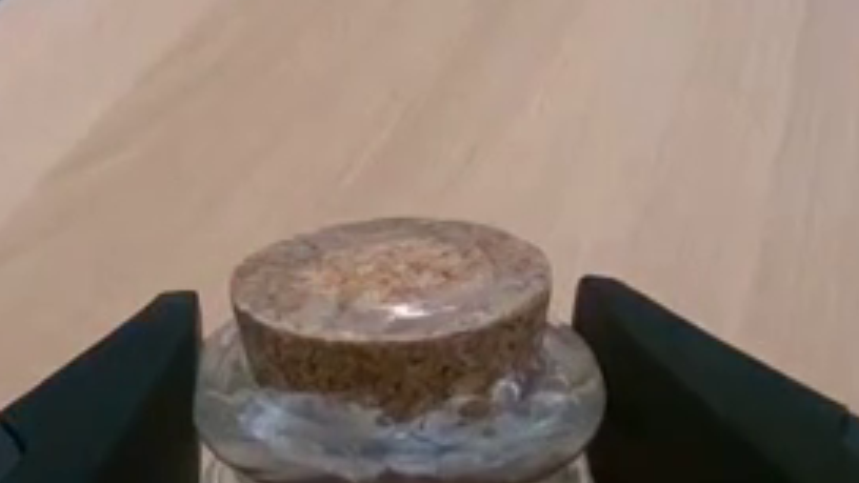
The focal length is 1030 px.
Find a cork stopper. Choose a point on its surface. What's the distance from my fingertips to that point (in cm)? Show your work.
Where the fingertips would meet: at (396, 339), depth: about 11.0 cm
Cork stopper: at (390, 307), depth: about 8.7 cm
Ahead = object depth - fingertip depth = 8.7 - 11.0 = -2.3 cm
Right of the fingertips: about -0.3 cm
Down from the fingertips: about -0.7 cm
Distance = sqrt(ahead^2 + right^2 + down^2) = sqrt((-2.3)^2 + (-0.3)^2 + (-0.7)^2) = 2.4 cm
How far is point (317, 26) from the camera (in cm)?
22.9
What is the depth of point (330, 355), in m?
0.083
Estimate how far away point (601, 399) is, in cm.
9.0
